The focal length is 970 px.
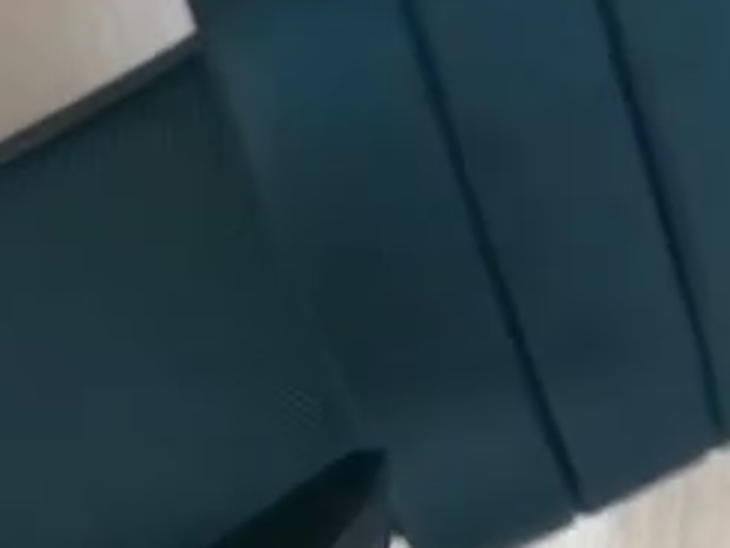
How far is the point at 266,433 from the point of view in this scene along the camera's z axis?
0.183 meters

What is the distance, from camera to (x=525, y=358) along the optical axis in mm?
165

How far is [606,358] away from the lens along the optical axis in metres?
0.162

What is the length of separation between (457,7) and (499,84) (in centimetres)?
1.4

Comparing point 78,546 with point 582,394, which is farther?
point 78,546

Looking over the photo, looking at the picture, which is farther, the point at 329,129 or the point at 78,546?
the point at 78,546

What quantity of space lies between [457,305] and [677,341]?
39 millimetres

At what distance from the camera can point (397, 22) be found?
6.08 inches

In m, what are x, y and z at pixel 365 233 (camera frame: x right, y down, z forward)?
(0.001, -0.007, 0.163)

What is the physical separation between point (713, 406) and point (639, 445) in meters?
0.015

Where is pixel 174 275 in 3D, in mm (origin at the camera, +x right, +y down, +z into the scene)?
(-33, 0, 180)

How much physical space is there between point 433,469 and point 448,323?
2.8cm

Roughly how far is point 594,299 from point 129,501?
0.320 ft

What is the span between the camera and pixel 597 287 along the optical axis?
0.523 feet

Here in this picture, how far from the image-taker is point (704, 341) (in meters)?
0.160

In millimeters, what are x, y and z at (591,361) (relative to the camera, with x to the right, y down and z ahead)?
(39, 15, 162)

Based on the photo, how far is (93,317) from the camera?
18.4cm

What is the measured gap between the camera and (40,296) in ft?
0.606

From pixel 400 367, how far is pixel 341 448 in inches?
0.94

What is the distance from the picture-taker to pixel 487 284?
162 mm
